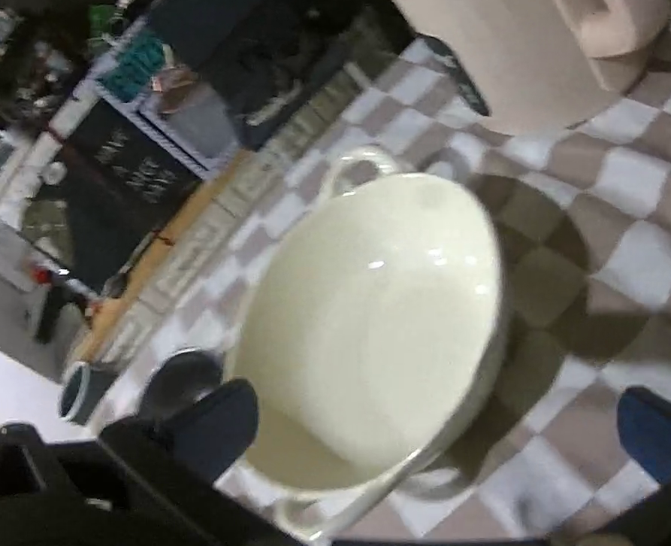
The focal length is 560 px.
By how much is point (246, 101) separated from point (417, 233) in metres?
1.444

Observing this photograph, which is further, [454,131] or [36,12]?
[36,12]

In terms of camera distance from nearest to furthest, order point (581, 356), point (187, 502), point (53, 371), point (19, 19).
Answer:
point (187, 502) → point (581, 356) → point (19, 19) → point (53, 371)

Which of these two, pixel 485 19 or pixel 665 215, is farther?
pixel 485 19

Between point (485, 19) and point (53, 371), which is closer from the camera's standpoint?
point (485, 19)

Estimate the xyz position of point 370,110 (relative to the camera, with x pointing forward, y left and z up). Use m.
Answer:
(0.456, -0.027, 0.136)

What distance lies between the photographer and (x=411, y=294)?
305 mm

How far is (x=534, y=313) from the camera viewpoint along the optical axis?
25.2cm

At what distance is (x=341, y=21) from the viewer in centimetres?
156.0

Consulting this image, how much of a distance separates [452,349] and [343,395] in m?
0.070

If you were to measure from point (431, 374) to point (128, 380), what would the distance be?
1.102 ft

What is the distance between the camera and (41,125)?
1753mm

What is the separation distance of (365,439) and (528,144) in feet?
0.634

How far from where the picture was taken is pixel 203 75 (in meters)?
1.690

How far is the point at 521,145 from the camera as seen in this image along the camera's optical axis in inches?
12.36

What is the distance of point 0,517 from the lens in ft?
0.192

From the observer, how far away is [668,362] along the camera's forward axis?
0.193 meters

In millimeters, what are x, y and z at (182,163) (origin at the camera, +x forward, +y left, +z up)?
(1963, 570, 390)

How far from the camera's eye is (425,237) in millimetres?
295

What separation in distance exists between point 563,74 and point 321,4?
1507 millimetres

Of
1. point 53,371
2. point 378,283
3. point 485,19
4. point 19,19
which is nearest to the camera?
point 485,19

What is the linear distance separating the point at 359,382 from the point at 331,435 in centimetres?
3.3

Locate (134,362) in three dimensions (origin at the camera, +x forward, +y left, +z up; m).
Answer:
(0.505, 0.195, -0.084)
